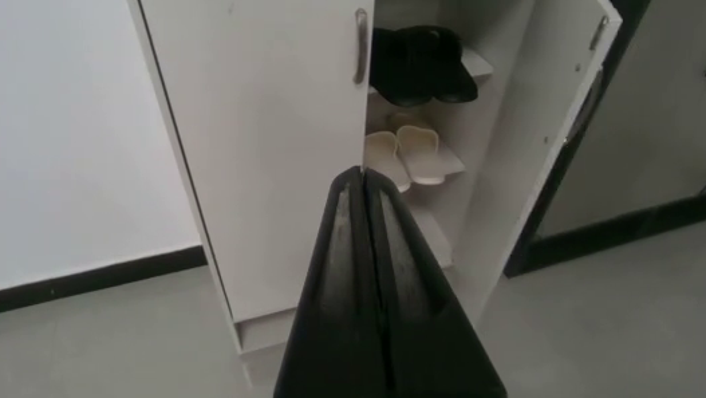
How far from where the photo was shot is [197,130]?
1.455 feet

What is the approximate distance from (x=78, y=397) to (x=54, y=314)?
0.190 meters

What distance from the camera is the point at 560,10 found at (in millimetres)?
488

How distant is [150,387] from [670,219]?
1185 mm

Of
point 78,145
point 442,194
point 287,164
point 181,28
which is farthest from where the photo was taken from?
point 442,194

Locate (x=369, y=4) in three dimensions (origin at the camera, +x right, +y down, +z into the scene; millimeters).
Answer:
(14, -187, 425)

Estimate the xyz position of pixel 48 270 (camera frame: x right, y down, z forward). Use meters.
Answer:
(-0.592, 0.138, 0.812)

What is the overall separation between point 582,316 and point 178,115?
862mm

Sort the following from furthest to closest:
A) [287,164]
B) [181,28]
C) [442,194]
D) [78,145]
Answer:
[442,194] > [78,145] > [287,164] > [181,28]

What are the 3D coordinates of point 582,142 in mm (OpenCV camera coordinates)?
(351, -87, 698)

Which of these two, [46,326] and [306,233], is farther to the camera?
[46,326]

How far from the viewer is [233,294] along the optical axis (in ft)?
2.141

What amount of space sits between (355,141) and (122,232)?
54.0 cm

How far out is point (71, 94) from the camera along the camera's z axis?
0.615 metres

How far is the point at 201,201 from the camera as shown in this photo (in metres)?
0.506

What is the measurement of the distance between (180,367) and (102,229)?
0.970ft

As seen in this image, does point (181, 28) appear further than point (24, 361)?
No

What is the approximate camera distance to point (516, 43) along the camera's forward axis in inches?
22.23

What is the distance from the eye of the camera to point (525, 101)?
571mm

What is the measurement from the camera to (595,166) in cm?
77.0

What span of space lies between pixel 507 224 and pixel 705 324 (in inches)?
22.63

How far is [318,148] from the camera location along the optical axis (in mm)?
523

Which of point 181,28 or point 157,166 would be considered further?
point 157,166
